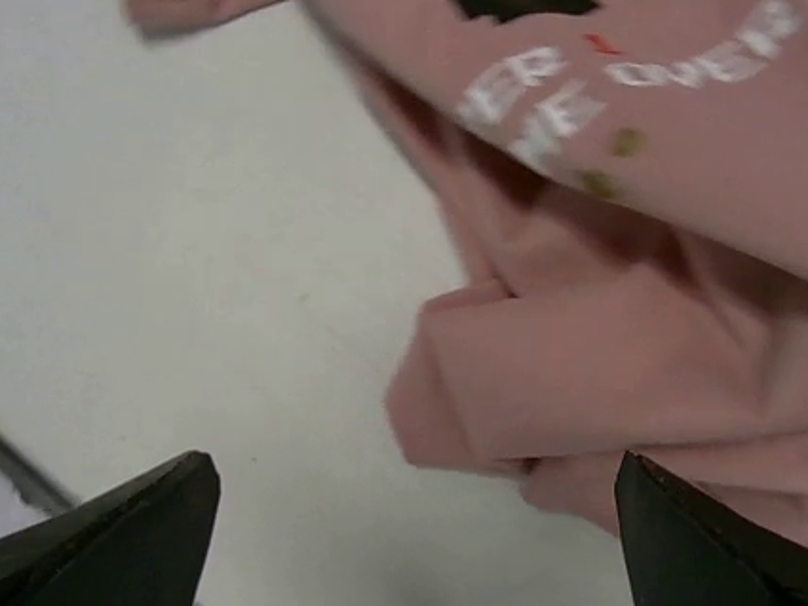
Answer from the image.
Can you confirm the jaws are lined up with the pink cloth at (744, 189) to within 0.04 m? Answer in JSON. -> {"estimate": false}
